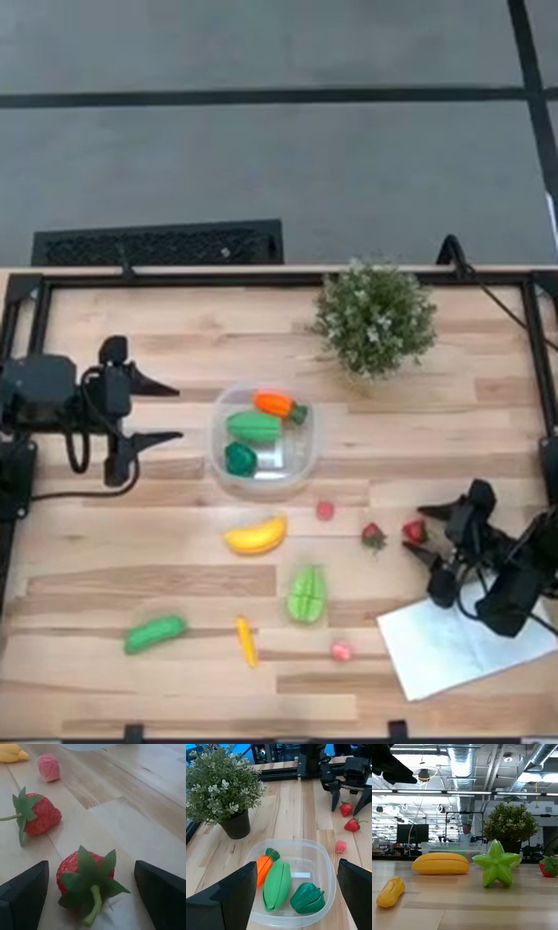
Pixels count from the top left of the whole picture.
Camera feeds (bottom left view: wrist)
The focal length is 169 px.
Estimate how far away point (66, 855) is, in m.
0.125
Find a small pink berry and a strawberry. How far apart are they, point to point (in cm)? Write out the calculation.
Small pink berry: pixel (48, 767), depth ≈ 17.8 cm
Strawberry: pixel (83, 875), depth ≈ 8.1 cm
Gap in the image plane ≈ 9.9 cm
Depth gap = 17.8 - 8.1 = 9.7 cm
Total distance = √(gap in the image plane² + depth gap²) = √(9.9² + 9.7²) = 13.9 cm
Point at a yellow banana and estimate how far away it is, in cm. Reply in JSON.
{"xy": [3, 751], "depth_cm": 21.4}
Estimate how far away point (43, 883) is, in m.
0.091
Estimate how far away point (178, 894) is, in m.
0.067
